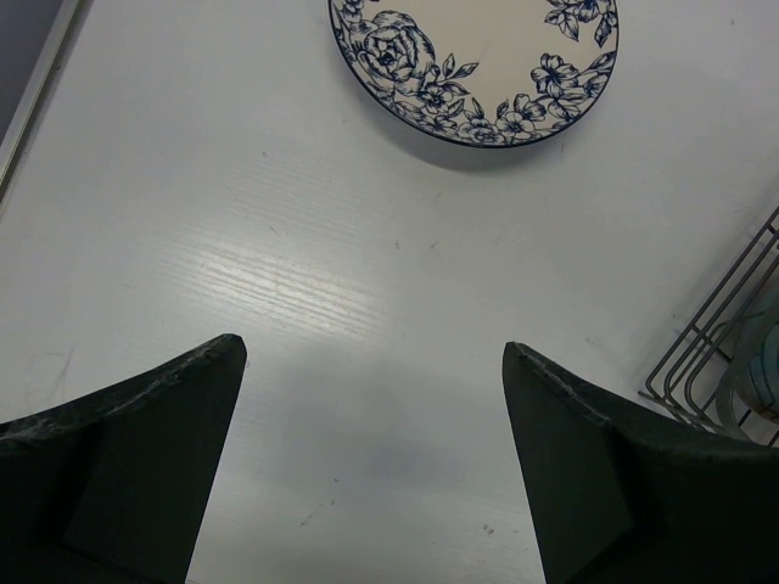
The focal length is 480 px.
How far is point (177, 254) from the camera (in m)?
0.33
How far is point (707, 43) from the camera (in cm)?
40.9
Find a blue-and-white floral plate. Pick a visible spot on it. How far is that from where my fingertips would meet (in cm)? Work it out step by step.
Where the fingertips would meet: pixel (370, 350), depth ≈ 14.9 cm
Blue-and-white floral plate: pixel (485, 73), depth ≈ 35.0 cm
Forward = object depth − fingertip depth = 35.0 − 14.9 = 20.1 cm
Right of the fingertips ≈ 7.6 cm
Down from the fingertips ≈ -18.1 cm
Straight-line distance = √(forward² + right² + down²) = √(20.1² + 7.6² + (-18.1)²) = 28.1 cm
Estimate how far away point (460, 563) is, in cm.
34.0
